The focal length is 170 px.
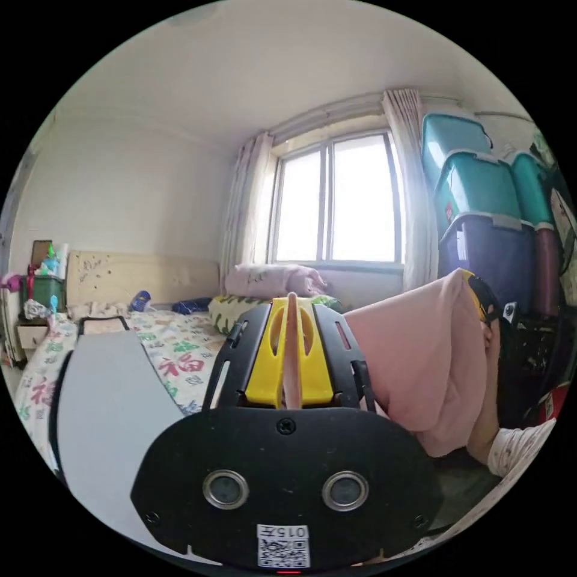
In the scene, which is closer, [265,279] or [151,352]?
[151,352]

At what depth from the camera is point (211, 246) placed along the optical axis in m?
2.254

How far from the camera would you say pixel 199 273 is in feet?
7.009

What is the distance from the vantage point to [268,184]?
75.45 inches

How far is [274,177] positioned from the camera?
196.8cm

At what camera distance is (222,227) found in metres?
2.228

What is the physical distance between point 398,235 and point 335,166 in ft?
3.592

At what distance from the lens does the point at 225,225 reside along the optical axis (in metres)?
2.038

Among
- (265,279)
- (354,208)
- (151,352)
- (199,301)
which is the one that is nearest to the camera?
(151,352)

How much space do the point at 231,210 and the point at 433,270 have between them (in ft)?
7.325

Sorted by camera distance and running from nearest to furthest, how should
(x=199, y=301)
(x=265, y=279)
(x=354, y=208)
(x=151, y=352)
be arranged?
(x=151, y=352), (x=265, y=279), (x=354, y=208), (x=199, y=301)

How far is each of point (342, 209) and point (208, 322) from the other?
173.6 centimetres

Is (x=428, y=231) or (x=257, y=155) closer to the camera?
(x=428, y=231)

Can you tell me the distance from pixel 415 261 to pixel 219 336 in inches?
56.54

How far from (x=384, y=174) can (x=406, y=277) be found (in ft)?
3.700

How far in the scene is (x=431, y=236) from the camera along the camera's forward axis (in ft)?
2.584

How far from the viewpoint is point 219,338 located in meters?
1.135

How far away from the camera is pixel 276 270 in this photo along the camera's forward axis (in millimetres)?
1107

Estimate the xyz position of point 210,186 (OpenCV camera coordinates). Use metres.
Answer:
(-1.233, -1.621, 2.054)

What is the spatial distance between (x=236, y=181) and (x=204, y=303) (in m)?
1.685

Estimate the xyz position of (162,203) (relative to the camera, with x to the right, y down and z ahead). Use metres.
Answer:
(-1.681, -1.179, 1.606)

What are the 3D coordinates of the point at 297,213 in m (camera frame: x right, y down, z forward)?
(0.065, -0.975, 1.901)
